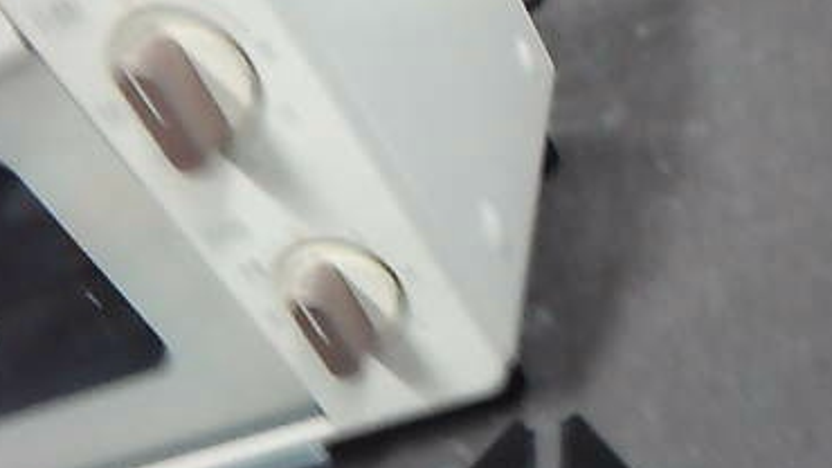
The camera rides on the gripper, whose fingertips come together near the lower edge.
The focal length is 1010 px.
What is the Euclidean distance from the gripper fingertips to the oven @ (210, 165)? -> 0.178 m
